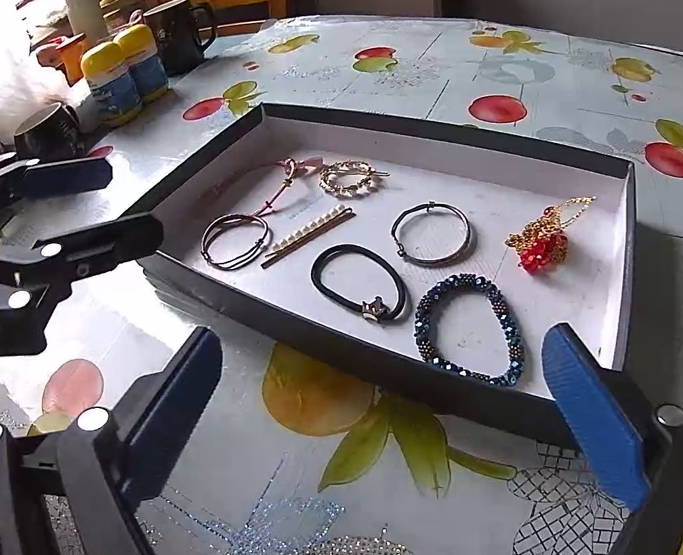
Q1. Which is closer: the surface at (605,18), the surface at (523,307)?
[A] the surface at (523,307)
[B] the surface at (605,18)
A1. [A] the surface at (523,307)

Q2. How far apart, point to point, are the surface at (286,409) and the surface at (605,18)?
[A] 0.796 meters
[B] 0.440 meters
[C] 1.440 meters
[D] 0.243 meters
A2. [C] 1.440 meters

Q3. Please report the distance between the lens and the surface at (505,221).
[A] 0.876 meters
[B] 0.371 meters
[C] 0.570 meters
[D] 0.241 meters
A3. [D] 0.241 meters

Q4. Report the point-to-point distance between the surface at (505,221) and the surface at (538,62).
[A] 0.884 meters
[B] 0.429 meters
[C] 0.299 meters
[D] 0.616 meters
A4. [C] 0.299 meters

